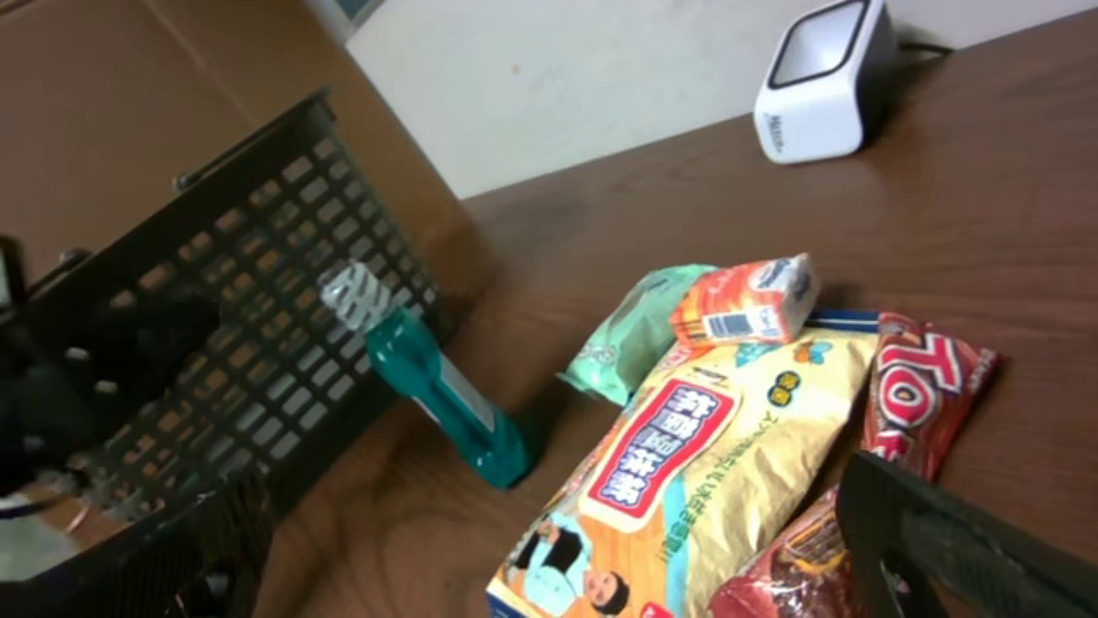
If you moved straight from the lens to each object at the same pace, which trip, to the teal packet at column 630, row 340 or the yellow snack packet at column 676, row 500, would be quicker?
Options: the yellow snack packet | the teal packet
the yellow snack packet
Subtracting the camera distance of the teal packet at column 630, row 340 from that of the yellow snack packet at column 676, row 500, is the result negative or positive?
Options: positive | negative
negative
